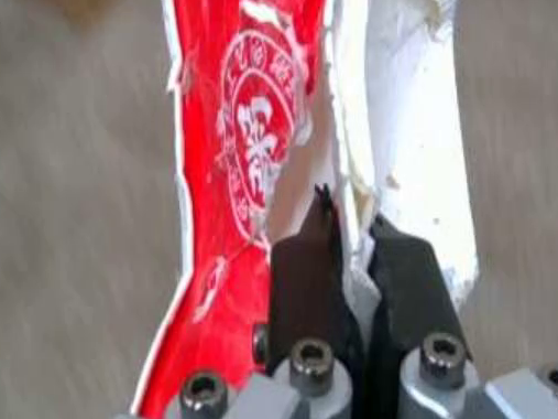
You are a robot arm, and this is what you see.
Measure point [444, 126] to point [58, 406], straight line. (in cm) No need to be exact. Approximately 37 cm.
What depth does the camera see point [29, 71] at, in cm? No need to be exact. Approximately 62 cm.
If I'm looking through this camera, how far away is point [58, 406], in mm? Approximately 418 mm.
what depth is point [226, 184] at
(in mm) Approximately 169 mm.
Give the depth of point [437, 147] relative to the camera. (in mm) Approximately 150 mm.
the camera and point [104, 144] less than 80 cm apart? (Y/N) Y.
